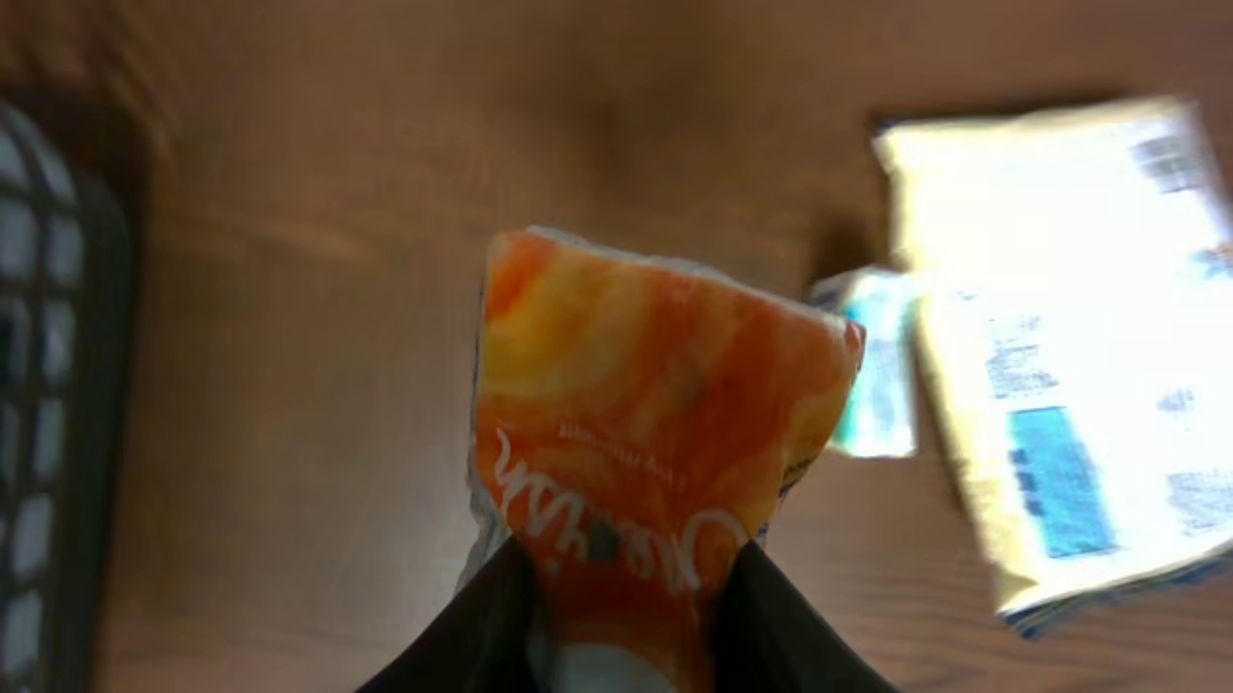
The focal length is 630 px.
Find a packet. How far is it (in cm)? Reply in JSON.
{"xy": [1064, 220], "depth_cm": 25.2}
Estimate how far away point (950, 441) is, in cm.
29.8
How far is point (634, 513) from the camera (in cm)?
7.8
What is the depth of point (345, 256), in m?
0.287
